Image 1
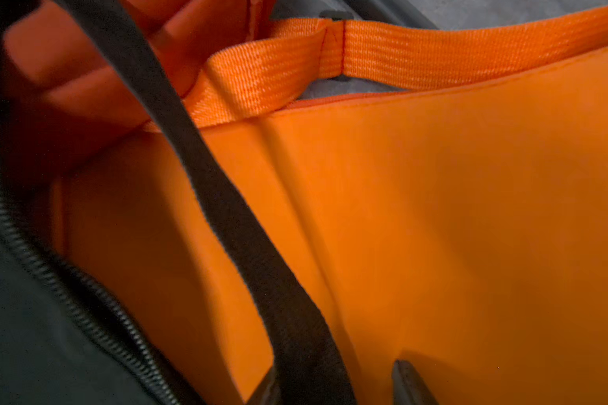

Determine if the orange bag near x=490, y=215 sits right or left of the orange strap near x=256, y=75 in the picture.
right
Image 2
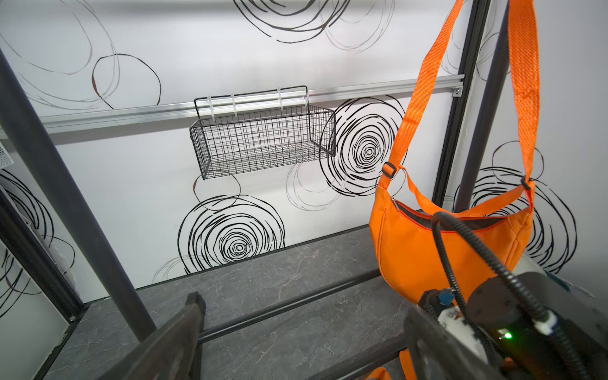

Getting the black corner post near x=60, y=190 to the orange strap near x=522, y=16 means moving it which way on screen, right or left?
right
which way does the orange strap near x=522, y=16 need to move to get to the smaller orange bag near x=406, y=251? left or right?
left
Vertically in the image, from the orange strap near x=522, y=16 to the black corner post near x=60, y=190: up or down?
down
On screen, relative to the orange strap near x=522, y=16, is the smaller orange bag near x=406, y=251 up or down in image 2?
down
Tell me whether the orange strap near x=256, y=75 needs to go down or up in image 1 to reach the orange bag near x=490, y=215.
down
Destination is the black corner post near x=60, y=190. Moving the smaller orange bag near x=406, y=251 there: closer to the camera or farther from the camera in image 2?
closer
